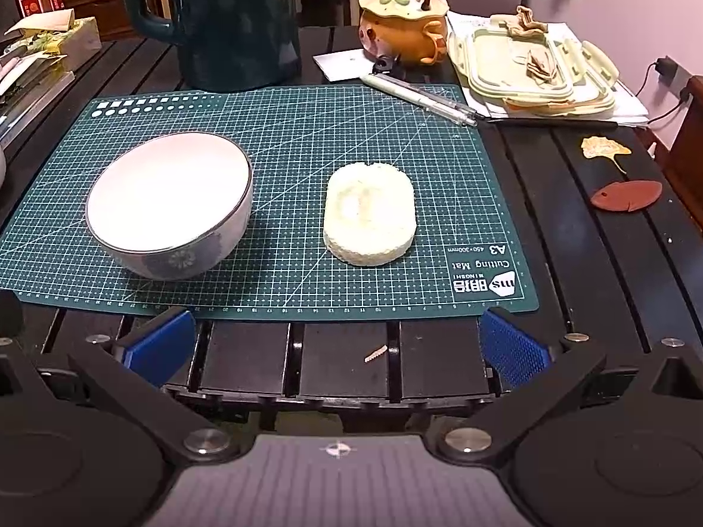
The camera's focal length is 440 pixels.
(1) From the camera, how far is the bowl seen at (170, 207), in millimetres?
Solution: About 267 mm.
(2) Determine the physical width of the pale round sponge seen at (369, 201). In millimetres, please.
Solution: About 65 mm.
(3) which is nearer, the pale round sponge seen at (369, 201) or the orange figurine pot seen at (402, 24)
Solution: The pale round sponge.
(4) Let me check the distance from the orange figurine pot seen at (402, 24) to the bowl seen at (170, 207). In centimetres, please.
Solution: About 34.0 cm.
